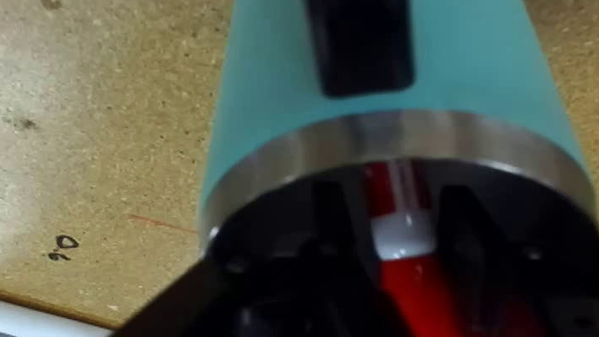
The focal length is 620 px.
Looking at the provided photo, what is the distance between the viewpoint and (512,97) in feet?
0.450

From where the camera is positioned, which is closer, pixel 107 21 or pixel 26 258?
pixel 107 21

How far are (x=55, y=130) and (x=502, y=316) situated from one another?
0.213m

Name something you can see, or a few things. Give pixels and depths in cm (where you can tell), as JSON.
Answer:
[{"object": "thermos", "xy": [468, 13], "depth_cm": 15.0}, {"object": "red marker", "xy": [418, 299]}]

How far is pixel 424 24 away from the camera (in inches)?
5.60

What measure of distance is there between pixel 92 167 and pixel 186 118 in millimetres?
61

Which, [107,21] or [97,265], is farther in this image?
[97,265]

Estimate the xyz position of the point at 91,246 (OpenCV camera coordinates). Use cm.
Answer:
(-11.5, 4.3, 33.9)

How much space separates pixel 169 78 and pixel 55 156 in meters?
0.081

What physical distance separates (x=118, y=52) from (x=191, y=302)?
15.3 centimetres

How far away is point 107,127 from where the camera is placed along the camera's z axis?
0.267 metres

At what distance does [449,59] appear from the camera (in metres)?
0.137

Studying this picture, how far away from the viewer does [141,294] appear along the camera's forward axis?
1.231 feet

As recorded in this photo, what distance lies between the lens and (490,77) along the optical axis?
0.138m

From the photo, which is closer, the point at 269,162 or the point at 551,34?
the point at 269,162

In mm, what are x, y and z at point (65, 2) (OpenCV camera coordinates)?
(-85, -60, 219)

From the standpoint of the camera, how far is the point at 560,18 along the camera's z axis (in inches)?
8.36

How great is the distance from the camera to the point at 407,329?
0.096 m
